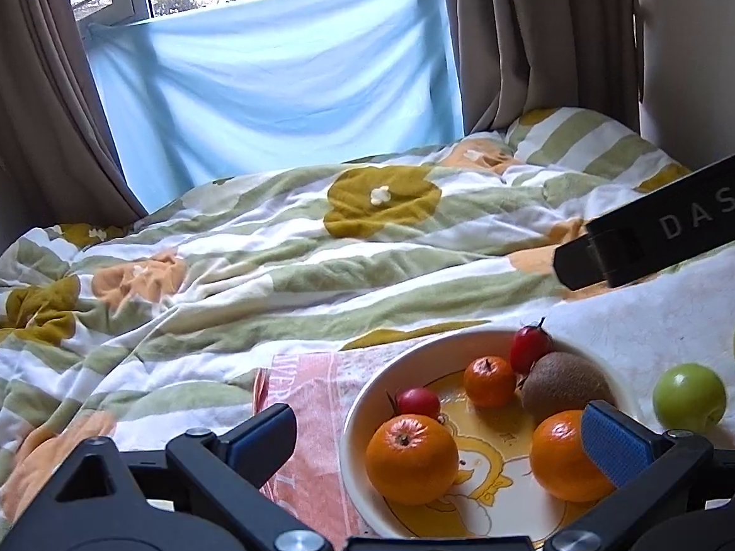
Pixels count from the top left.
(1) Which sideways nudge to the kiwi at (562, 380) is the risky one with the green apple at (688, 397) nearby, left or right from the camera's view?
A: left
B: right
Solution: B
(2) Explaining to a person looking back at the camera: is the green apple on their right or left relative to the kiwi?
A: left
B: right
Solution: A
